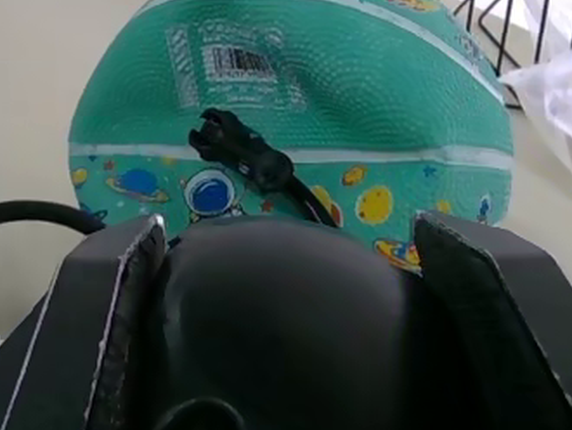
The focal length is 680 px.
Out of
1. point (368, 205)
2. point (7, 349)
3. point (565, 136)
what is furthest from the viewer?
point (565, 136)

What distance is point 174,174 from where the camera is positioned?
25.3 cm

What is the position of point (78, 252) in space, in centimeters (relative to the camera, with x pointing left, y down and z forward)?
(2.3, 0.4, 7.5)

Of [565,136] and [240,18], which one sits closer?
[240,18]

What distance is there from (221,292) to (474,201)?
0.539 feet

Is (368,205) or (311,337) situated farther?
(368,205)

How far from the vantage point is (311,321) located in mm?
71

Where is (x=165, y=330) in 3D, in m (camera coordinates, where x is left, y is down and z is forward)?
(0.013, 0.012, 0.072)

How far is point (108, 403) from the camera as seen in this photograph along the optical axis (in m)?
0.062

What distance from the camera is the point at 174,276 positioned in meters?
0.077

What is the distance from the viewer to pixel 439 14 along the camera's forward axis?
0.229m

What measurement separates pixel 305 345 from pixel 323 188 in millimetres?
158

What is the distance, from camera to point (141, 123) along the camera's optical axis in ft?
0.839

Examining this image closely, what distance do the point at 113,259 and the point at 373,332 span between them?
29mm

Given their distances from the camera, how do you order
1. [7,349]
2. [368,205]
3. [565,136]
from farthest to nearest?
[565,136] → [368,205] → [7,349]

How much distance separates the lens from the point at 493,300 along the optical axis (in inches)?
2.80

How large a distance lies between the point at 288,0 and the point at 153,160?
7.8 cm

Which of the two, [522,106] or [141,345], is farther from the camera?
[522,106]

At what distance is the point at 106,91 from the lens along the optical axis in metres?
0.256

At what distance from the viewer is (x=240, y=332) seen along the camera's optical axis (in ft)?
0.228

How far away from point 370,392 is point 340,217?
0.155m

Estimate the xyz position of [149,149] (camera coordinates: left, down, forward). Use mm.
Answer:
(52, -25, 255)
